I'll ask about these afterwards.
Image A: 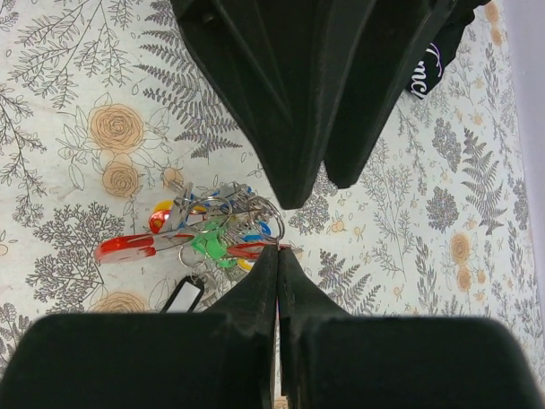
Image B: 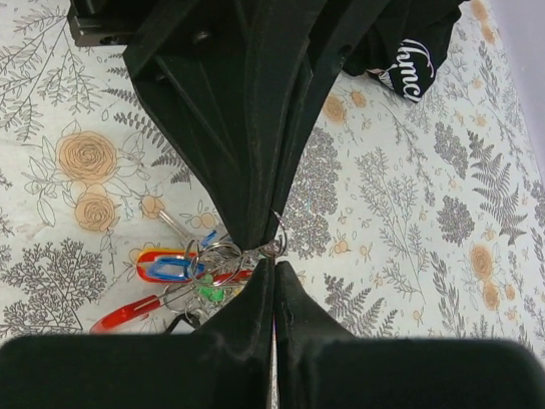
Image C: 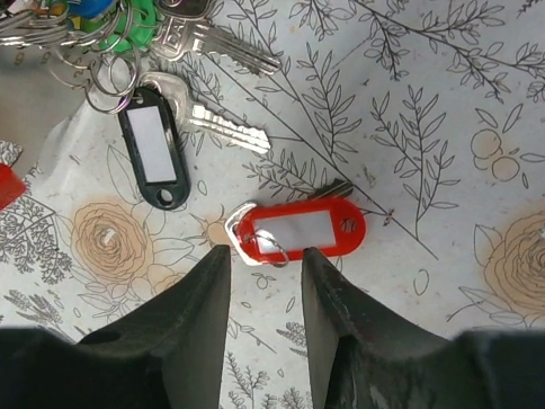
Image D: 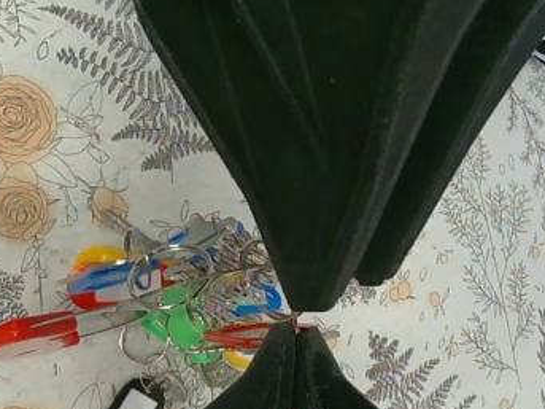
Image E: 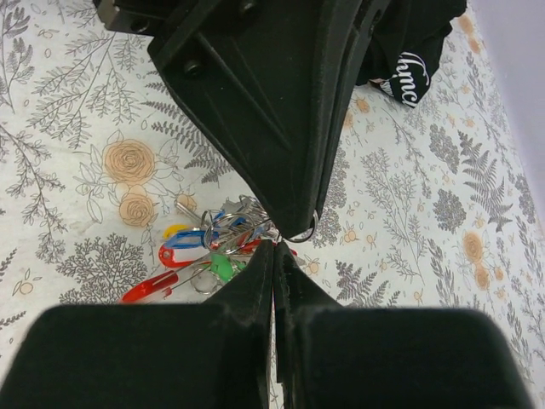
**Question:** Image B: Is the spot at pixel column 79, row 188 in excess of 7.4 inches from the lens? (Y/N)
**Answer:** Y

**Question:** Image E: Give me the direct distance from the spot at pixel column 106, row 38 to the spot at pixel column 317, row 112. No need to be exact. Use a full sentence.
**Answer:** A string stretched from the spot at pixel column 106, row 38 to the spot at pixel column 317, row 112 would measure 11 inches.

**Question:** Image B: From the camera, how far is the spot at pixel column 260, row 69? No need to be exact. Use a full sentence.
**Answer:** The image puts the spot at pixel column 260, row 69 at a depth of 4 inches.

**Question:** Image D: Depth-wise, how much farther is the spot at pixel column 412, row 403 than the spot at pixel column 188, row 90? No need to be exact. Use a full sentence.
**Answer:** The distance from the camera to the spot at pixel column 412, row 403 exceeds that to the spot at pixel column 188, row 90 by 9 inches.

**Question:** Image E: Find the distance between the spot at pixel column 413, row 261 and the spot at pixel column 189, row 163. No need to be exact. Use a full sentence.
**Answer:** The actual distance between the spot at pixel column 413, row 261 and the spot at pixel column 189, row 163 is close to 11 inches.

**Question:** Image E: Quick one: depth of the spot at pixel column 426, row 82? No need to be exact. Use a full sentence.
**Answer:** As far as I can tell, the spot at pixel column 426, row 82 is 16 inches from the camera.

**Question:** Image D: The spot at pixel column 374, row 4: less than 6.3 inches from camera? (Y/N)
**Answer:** Y

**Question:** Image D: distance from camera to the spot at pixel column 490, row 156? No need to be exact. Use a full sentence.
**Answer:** From where the picture was taken, the spot at pixel column 490, row 156 is about 16 inches away.

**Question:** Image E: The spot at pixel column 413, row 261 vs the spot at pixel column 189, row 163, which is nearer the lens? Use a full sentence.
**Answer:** In the depth comparison of the spot at pixel column 413, row 261 and the spot at pixel column 189, row 163, the closer one is the spot at pixel column 189, row 163.

